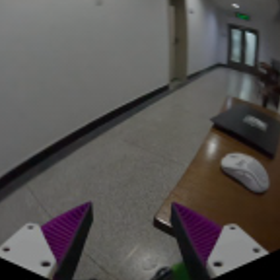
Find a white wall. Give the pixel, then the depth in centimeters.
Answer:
(30, 43), 97.1 centimeters

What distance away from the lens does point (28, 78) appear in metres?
1.095

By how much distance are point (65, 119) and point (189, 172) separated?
152.8cm

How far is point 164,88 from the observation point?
2982 mm

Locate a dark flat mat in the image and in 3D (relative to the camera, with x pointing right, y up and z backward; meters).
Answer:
(247, 123), at (0.353, 0.055, -0.471)

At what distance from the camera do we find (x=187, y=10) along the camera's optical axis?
274.2 centimetres

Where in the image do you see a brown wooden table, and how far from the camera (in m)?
[205, 183], 0.298 m

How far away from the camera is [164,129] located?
1.958 m

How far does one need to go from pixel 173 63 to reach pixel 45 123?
306.5 cm

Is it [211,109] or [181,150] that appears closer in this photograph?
[181,150]

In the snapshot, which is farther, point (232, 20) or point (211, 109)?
point (232, 20)

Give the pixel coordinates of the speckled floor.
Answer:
(107, 170)

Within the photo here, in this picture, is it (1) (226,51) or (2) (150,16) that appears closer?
(2) (150,16)

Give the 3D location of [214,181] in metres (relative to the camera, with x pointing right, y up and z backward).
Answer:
(0.146, -0.080, -0.301)

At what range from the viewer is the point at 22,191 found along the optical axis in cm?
114.7

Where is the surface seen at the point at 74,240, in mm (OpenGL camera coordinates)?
(-40, -63, -87)

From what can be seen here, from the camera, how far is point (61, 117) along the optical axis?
4.999 ft

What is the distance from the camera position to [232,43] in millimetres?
5176

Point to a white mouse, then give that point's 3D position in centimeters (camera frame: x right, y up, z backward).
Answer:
[246, 172], at (20.6, -6.0, -27.8)

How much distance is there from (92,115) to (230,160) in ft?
5.694

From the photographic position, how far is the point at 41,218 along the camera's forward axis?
96.6 cm

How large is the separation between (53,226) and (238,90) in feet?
14.249
